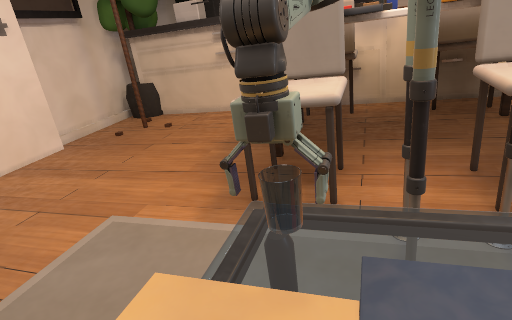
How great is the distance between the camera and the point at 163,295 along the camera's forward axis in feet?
1.38

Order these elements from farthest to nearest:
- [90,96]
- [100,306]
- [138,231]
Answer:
[90,96], [138,231], [100,306]

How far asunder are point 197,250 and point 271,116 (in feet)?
2.97

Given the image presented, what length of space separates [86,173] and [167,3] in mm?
2792

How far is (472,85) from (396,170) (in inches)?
62.05

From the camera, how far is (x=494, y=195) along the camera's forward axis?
130.2 cm

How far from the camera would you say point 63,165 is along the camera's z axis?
2391 mm

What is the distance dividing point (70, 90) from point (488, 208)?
3.35m

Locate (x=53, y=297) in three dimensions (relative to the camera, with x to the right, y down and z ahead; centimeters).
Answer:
(-65.5, 44.5, 105.3)

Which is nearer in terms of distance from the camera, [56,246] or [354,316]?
[354,316]

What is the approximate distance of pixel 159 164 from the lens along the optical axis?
2.15 metres

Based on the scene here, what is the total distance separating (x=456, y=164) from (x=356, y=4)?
65.99 inches

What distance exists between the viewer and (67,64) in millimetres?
3069

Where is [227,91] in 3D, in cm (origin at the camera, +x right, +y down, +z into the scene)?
(-28.8, -69.2, 328.7)

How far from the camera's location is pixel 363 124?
7.794 feet

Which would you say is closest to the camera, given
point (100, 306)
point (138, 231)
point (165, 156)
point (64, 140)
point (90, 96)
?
point (100, 306)

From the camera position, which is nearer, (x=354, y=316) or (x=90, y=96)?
(x=354, y=316)

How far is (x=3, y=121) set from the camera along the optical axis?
2.36 m

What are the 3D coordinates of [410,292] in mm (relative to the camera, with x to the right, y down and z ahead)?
(177, 152, 374)

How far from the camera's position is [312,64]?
1567 millimetres

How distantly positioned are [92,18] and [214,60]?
1.36m

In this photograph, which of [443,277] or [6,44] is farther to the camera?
[6,44]

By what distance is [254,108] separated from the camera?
40.5 centimetres
